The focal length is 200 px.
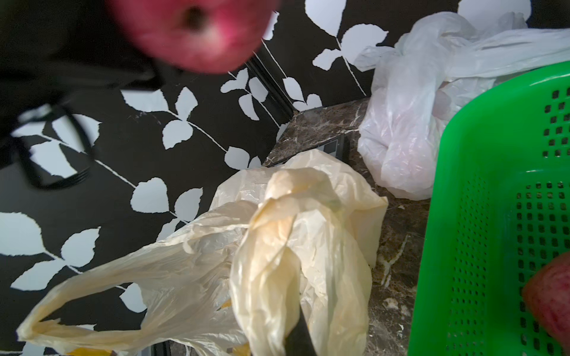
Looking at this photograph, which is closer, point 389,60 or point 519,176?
point 519,176

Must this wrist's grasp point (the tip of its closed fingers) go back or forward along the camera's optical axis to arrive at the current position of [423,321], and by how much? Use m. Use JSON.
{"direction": "forward", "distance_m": 0.043}

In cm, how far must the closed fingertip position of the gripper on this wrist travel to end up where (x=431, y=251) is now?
12.7

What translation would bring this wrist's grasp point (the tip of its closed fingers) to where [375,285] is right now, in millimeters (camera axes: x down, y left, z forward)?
(71, -114, 159)

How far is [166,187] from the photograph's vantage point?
57.6 cm

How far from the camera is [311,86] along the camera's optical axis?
61.9 centimetres

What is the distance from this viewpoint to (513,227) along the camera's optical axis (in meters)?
0.198

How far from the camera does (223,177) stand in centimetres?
66.5

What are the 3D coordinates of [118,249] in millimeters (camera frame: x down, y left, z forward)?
(165, 436, 529)

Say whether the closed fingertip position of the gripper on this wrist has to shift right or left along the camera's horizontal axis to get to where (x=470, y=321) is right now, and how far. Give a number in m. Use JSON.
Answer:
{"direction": "right", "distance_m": 0.145}

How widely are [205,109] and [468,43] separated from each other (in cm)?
59.0

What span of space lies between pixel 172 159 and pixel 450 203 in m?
0.620

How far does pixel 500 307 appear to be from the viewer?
17.6 cm

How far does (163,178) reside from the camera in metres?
0.569

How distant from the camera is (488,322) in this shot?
173mm

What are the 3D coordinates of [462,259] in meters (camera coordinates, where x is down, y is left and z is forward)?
(0.058, -0.148, 0.163)

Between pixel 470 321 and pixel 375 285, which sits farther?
pixel 375 285

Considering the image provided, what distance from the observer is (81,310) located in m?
0.499

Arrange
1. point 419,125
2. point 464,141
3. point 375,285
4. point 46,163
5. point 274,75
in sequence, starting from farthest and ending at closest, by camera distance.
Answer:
point 274,75, point 46,163, point 375,285, point 419,125, point 464,141

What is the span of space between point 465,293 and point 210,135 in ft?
2.088

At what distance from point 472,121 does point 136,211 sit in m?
0.690

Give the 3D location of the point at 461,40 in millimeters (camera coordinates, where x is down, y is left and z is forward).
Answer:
(-153, -205, 228)

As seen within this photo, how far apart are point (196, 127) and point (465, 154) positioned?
0.612m

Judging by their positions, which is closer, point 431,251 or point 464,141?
point 431,251

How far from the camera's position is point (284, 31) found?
1.689ft

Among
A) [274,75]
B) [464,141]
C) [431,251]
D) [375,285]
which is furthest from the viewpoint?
[274,75]

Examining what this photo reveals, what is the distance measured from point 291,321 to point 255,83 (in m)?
0.719
